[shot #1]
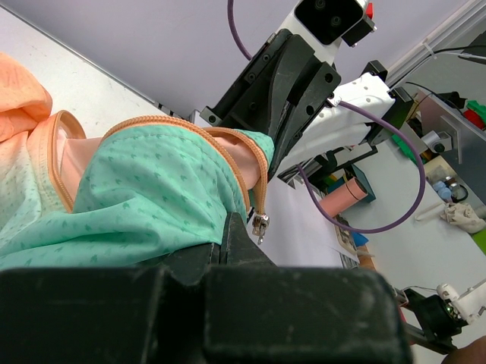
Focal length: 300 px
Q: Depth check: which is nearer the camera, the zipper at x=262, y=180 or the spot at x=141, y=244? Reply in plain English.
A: It looks like the spot at x=141, y=244 is nearer.
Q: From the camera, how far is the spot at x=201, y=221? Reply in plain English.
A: Depth: 0.107 m.
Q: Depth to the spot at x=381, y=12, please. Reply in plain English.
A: That's 0.612 m.
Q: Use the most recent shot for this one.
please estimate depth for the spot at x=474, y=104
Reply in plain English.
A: Maybe 2.224 m.
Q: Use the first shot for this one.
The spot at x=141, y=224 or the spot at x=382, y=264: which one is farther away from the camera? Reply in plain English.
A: Probably the spot at x=382, y=264.
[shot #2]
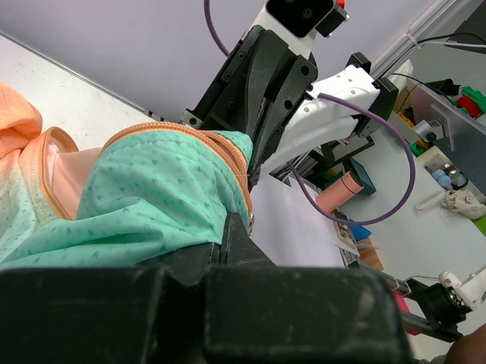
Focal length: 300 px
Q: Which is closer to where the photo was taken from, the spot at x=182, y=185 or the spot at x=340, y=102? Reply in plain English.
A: The spot at x=182, y=185 is closest.
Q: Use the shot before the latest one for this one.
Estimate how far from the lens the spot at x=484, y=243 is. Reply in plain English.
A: Roughly 1.838 m from the viewpoint.
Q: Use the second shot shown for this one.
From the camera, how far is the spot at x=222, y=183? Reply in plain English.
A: About 0.133 m from the camera.
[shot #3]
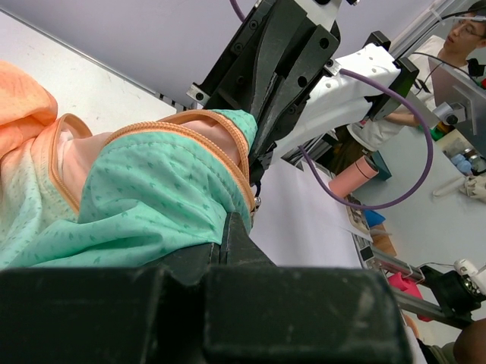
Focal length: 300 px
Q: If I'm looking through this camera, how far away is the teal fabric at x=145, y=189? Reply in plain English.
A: Somewhere near 0.112 m.
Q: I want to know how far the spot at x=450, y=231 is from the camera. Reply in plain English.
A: I'd say 1.975 m.
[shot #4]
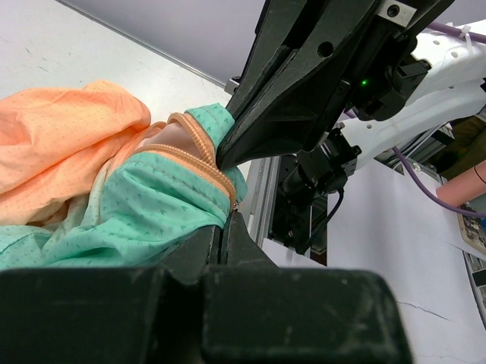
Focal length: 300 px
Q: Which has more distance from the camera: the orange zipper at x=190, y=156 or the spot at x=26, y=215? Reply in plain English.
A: It's the spot at x=26, y=215.
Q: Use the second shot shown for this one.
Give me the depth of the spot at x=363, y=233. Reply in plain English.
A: Somewhere near 2.420 m.
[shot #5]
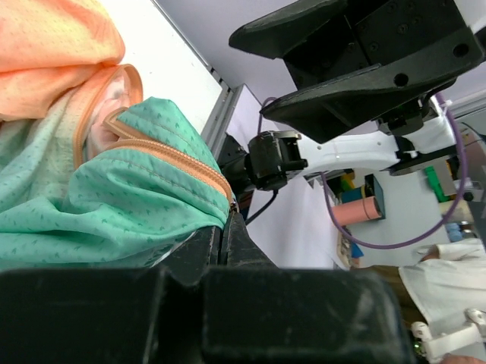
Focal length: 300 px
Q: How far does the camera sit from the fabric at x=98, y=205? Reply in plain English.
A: Maybe 0.128 m.
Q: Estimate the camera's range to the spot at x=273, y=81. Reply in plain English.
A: The depth is 0.703 m.
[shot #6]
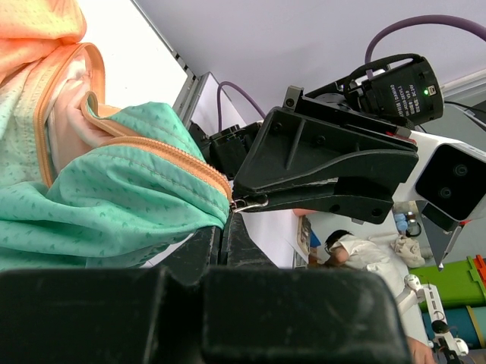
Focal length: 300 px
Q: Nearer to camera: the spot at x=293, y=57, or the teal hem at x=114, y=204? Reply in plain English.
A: The teal hem at x=114, y=204, I think.
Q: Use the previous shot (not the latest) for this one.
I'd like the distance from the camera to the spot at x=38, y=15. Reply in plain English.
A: Roughly 0.247 m.
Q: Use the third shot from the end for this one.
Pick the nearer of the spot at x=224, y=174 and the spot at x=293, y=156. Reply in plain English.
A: The spot at x=224, y=174 sits closer.
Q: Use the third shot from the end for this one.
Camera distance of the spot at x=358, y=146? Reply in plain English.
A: 0.411 m from the camera.
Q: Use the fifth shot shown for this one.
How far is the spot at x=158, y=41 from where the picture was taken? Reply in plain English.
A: 0.529 m, roughly.
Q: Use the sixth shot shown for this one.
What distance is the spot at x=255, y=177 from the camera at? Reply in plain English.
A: Looks like 0.156 m.
